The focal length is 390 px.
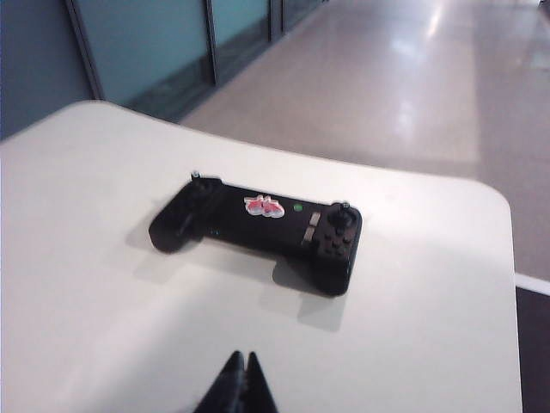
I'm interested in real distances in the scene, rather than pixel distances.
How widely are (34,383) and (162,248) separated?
6.39 inches

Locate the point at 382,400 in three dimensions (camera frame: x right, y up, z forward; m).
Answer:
(0.081, -0.153, 0.308)

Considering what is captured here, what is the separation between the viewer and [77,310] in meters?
0.370

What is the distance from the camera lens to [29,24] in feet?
4.231

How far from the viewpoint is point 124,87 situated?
5.955ft

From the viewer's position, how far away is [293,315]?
0.369m

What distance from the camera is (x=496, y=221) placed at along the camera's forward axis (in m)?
0.475

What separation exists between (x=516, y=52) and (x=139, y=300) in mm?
3766

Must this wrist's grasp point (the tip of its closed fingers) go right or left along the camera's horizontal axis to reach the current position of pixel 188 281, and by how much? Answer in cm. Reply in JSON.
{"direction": "left", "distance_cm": 8.4}

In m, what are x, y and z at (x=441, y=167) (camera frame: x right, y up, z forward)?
(0.779, 0.183, 1.895)

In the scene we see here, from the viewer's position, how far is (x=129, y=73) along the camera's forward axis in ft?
5.984

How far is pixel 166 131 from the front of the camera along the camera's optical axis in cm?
63.8

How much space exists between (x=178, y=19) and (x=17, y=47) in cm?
98.7

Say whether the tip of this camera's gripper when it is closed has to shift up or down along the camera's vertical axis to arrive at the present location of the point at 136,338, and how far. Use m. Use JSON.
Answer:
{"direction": "down", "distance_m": 0.081}

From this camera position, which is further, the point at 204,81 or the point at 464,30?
the point at 464,30

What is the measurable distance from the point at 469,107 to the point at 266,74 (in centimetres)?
138.0

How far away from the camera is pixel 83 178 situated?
532mm

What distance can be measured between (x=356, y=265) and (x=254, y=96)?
2.266 meters

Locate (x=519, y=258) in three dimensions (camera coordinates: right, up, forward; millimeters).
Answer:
(867, -193, 1421)

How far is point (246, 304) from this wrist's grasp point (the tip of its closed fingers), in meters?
0.289

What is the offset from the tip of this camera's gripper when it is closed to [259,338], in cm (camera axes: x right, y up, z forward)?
(-0.9, -8.2, 25.4)

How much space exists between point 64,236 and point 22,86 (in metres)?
1.160

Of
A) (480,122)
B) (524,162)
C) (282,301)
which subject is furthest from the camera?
(480,122)

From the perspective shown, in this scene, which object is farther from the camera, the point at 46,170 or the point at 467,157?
the point at 467,157

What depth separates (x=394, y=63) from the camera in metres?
3.012

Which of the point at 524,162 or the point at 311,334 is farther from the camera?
the point at 524,162

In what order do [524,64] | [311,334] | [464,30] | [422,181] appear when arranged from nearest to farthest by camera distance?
[311,334] < [422,181] < [524,64] < [464,30]
